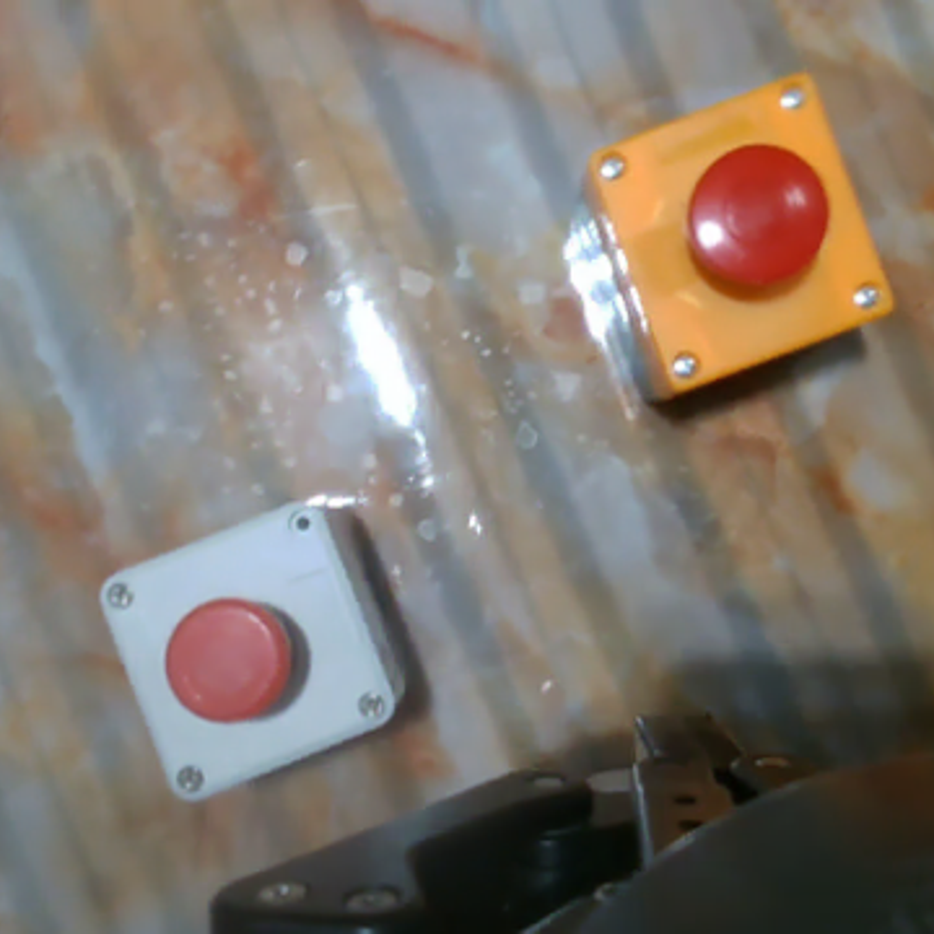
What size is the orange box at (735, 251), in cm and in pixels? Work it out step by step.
True size ≈ 7.7 cm
Endpoints: (685, 118), (774, 356)
Size in pixels = sqrt((774 - 685)^2 + (356 - 118)^2) = 254 px
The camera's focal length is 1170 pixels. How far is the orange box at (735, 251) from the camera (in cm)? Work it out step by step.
Depth = focal length * true size / size in pixels = 1170 * 7.7 / 254 = 35.5 cm
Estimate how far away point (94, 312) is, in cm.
42.3
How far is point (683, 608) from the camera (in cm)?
41.9
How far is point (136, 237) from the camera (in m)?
0.423
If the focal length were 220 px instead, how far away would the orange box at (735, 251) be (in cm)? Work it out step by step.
Depth = focal length * true size / size in pixels = 220 * 7.7 / 254 = 6.7 cm
